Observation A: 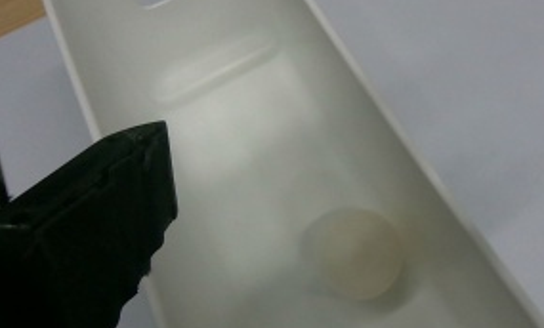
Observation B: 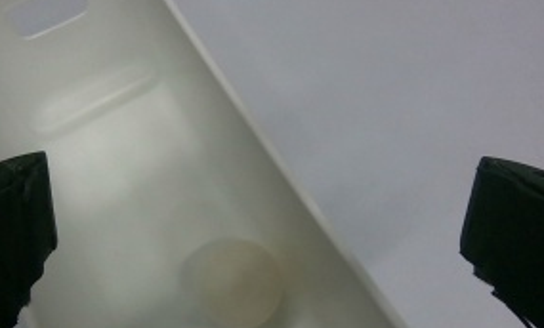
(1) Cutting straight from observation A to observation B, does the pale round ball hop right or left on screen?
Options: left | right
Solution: left
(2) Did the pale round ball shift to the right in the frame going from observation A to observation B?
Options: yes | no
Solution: no
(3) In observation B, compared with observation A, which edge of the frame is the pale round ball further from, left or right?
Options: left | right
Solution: right
